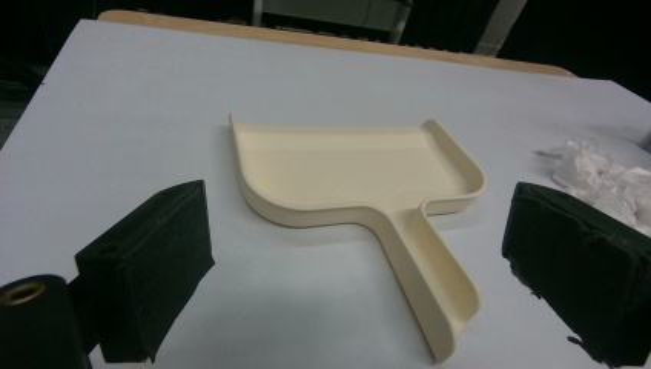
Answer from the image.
Depth reading at the cream dustpan @ (x=361, y=185)? 22.7 centimetres
The point at (x=571, y=68) is how far from the camera? 119.5 centimetres
Tell me how far into the scene the point at (x=235, y=312) sits, measured from the camera. 14.8 centimetres
Work out whether the point at (x=630, y=69) or the point at (x=63, y=37) is the more distant one. the point at (x=63, y=37)
